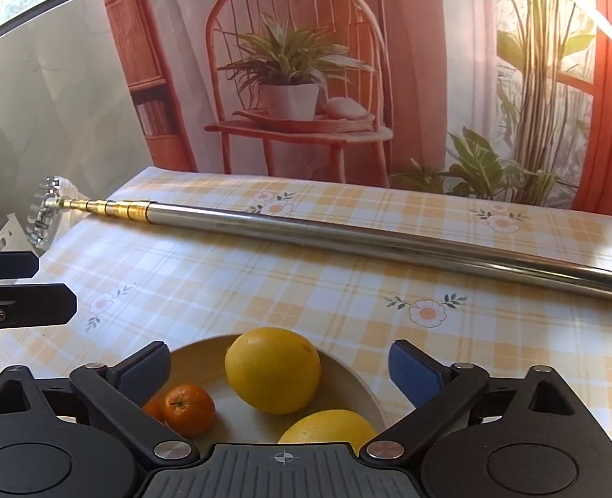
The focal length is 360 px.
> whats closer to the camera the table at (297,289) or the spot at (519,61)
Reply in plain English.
Depth-wise, of the table at (297,289) and the spot at (519,61), the nearer is the table at (297,289).
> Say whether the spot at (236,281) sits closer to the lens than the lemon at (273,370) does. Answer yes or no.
no
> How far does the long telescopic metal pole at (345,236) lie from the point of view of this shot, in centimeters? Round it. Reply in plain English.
The camera sees the long telescopic metal pole at (345,236) at a depth of 34 centimeters.
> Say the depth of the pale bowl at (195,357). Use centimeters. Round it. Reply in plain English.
Seen from the camera, the pale bowl at (195,357) lies at a depth of 25 centimeters.
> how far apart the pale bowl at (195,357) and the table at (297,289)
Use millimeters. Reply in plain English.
The pale bowl at (195,357) and the table at (297,289) are 113 millimeters apart.
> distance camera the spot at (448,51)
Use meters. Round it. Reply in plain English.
The spot at (448,51) appears at a camera distance of 0.53 meters.
